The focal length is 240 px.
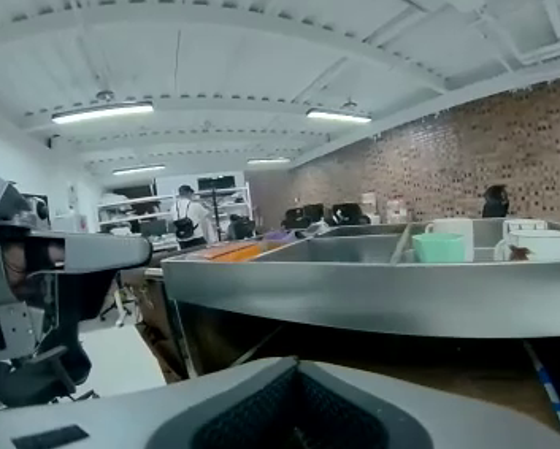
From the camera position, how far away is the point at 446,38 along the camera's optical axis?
6.306 ft

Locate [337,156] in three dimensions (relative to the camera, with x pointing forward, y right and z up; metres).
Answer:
(4.908, 1.193, 1.463)

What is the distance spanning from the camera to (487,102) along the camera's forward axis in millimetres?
2391

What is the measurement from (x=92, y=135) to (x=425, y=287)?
477.9 cm

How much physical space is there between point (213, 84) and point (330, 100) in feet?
6.11

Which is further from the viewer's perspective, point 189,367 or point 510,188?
point 510,188

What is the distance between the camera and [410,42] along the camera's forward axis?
2.10 m

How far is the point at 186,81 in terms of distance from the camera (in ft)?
8.78

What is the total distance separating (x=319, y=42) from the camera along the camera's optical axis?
78.70 inches

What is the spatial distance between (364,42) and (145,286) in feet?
9.78

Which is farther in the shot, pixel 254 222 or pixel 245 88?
pixel 254 222

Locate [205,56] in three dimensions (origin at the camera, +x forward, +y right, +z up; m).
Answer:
(2.249, -0.811, 1.787)

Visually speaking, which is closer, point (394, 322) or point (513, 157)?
point (394, 322)

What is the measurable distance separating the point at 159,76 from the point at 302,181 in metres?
3.37

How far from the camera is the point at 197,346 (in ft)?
1.55

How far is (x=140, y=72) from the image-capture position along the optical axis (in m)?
2.26

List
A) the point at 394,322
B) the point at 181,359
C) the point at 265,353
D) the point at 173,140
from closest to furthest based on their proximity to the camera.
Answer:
1. the point at 394,322
2. the point at 181,359
3. the point at 265,353
4. the point at 173,140

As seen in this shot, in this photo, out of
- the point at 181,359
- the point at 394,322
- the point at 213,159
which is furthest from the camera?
the point at 213,159

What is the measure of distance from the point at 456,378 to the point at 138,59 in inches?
125.74

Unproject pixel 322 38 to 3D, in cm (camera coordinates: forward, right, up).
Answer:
(200.6, 38.0, 181.9)

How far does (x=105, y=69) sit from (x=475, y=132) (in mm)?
4598

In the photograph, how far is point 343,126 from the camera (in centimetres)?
453.4

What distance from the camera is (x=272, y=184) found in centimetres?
513.8
